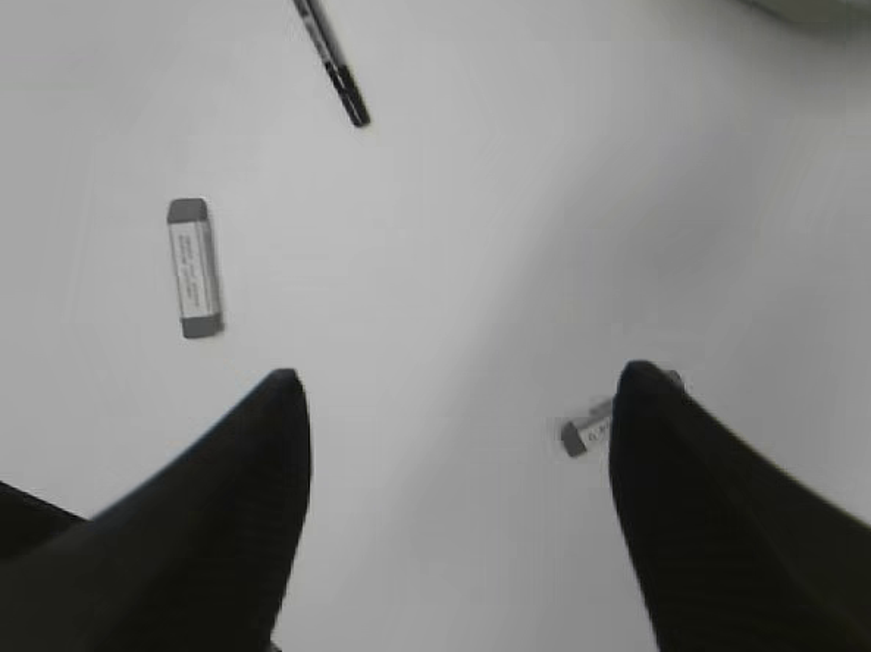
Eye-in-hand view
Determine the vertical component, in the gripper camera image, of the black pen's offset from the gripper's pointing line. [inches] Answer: 1.8 up
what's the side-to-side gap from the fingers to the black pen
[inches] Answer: 2.5 left
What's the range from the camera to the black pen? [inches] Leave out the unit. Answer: 12.6
